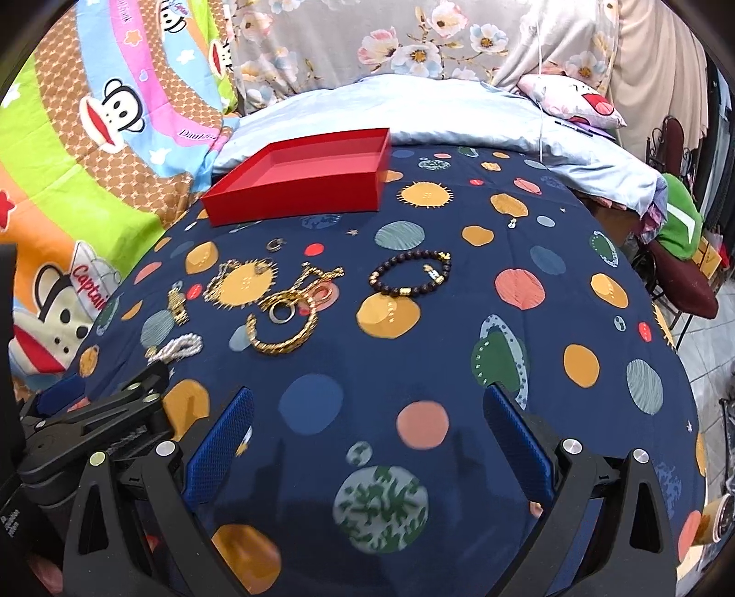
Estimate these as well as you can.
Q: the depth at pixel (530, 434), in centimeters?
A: 7.3
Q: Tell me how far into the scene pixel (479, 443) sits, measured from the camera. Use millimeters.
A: 144
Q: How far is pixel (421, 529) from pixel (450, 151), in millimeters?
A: 550
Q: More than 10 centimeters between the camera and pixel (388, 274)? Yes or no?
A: Yes
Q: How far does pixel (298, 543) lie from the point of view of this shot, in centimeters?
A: 11.5
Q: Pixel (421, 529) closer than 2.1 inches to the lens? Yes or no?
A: No
